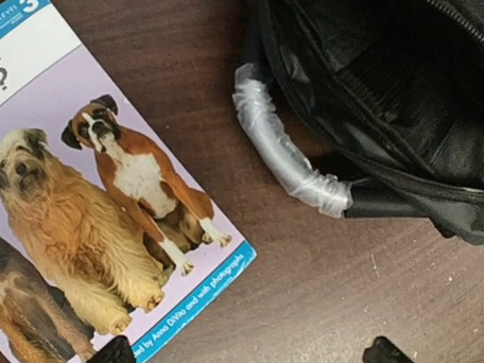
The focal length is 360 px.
Suppose the book gets nudged to the left in the picture; would it end up more centred? -> no
Does dragging the book leftward take it away from the middle of the image? -> yes
